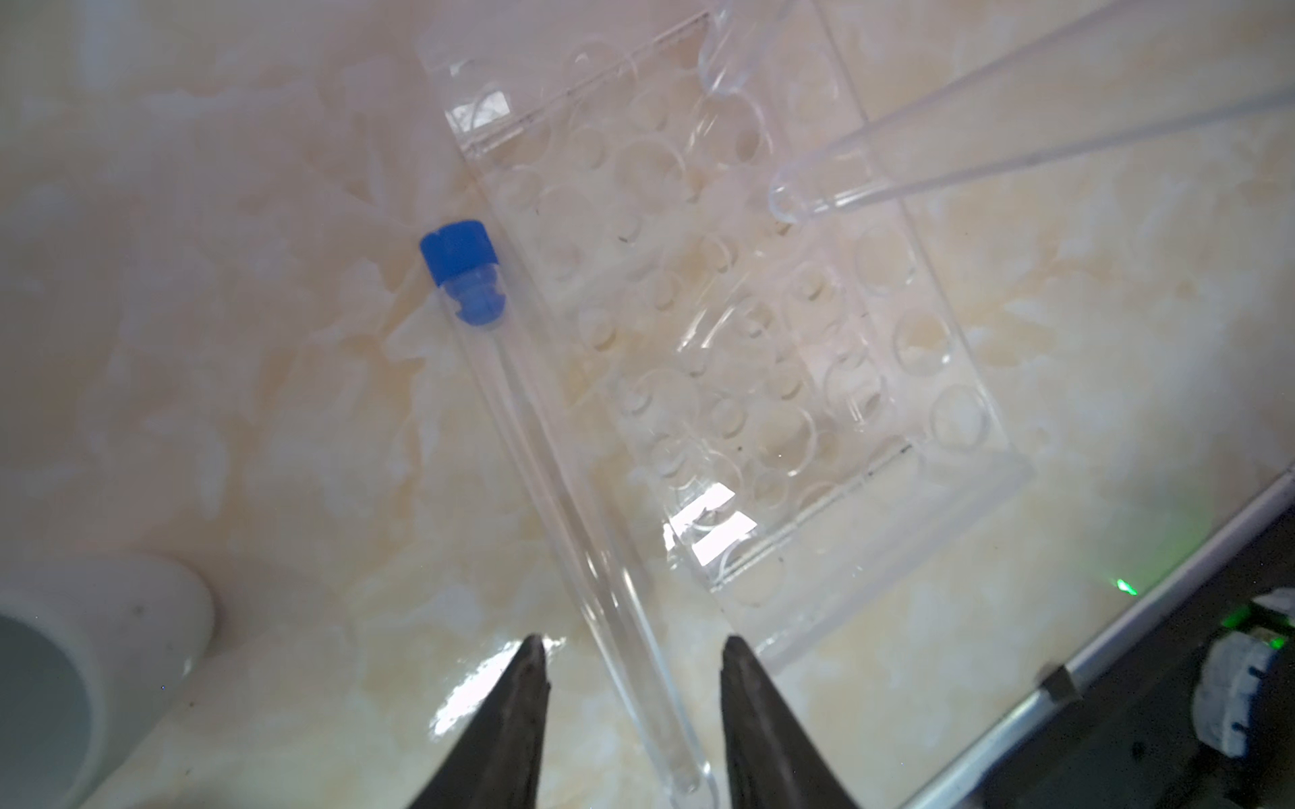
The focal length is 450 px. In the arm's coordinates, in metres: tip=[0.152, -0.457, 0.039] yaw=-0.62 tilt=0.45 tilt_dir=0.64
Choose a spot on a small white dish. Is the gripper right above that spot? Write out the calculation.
Small white dish: at (105, 651)
Going straight down, the gripper lands at: (609, 594)
Offset right in the picture ~ -0.091 m
Offset up in the picture ~ 0.011 m, after correcting for the viewing angle (in raw pixels, the point is below the landing spot)
Picture right, in the arm's axes = (cos(yaw), sin(yaw)) = (cos(-0.62), sin(-0.62)) = (0.814, -0.581)
Picture up, in the arm's axes = (-sin(yaw), cos(yaw)) = (0.581, 0.814)
Move = offset right * picture right + offset up * picture up = -0.091 * (0.814, -0.581) + 0.011 * (0.581, 0.814) = (-0.068, 0.062) m
Goal = tip + move = (0.152, -0.457) + (-0.068, 0.062) = (0.084, -0.395) m
Length of the move = sqrt((-0.068)**2 + 0.062**2) = 0.092 m
Lined up (within 0.02 m)? 0.092 >= 0.02, so no
